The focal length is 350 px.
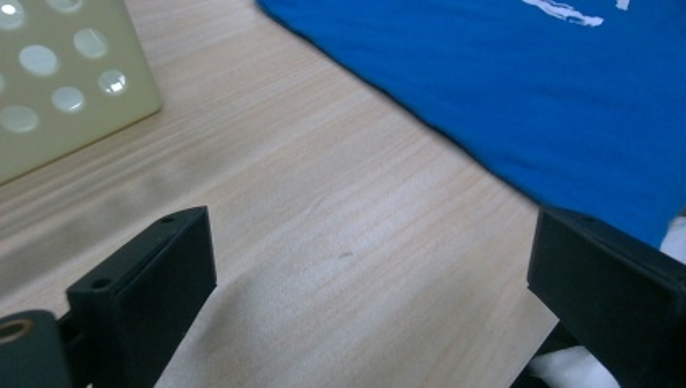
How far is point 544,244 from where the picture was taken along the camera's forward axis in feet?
0.27

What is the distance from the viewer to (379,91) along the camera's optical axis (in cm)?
16.5

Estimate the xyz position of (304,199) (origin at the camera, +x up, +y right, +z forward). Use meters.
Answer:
(-0.002, -0.014, 0.128)

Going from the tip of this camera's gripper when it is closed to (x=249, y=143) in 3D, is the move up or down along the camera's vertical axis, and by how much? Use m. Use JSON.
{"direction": "up", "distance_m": 0.028}

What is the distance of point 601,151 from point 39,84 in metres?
0.21

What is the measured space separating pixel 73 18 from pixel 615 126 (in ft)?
0.70

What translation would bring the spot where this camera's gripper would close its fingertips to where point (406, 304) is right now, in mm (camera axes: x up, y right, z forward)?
(-27, 10, -5)

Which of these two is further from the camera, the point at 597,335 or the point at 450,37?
the point at 450,37

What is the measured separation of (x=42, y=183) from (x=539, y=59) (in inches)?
9.03

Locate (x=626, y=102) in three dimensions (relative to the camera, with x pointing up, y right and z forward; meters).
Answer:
(0.044, 0.137, 0.168)

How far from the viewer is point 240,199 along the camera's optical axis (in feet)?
0.42

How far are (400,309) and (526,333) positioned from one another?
39 mm

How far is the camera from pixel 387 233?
0.402ft

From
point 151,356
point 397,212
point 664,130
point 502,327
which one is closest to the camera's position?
point 151,356

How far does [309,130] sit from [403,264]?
6.9cm

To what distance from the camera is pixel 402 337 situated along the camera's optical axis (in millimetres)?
103

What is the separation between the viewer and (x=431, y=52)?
0.18 meters

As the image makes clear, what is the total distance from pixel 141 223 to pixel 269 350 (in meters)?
0.06

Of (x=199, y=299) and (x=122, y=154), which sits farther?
(x=122, y=154)

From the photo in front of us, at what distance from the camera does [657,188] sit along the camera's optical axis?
140mm

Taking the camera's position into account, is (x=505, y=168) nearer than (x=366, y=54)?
Yes

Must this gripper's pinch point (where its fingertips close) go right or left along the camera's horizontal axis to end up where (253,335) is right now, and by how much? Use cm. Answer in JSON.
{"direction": "left", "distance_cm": 3.5}

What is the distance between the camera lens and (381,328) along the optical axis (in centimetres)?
10.4

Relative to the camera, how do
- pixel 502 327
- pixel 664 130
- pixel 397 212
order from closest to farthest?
pixel 502 327, pixel 397 212, pixel 664 130

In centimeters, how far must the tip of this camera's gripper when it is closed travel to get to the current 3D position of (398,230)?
1.5

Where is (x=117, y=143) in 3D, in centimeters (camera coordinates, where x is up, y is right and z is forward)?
(2.0, -8.9, 13.8)

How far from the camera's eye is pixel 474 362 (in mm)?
100
